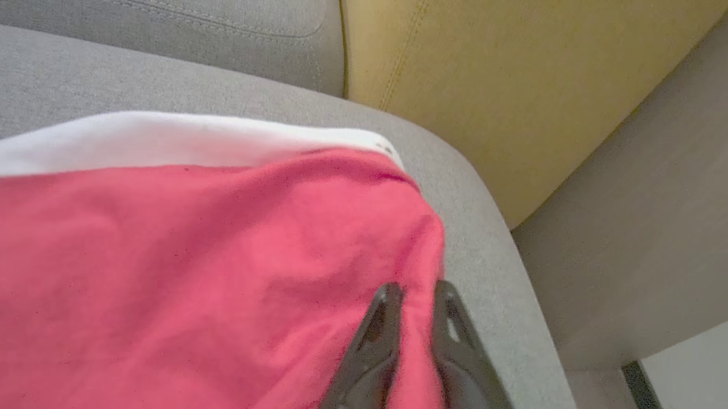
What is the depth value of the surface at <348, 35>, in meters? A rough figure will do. Approximately 0.50 m
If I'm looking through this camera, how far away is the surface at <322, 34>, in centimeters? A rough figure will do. Approximately 45 cm
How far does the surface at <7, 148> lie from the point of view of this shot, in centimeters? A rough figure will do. Approximately 18 cm
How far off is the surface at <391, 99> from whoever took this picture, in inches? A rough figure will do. Approximately 16 in
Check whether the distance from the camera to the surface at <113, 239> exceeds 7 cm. Yes
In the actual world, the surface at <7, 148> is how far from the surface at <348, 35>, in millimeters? Approximately 383 mm
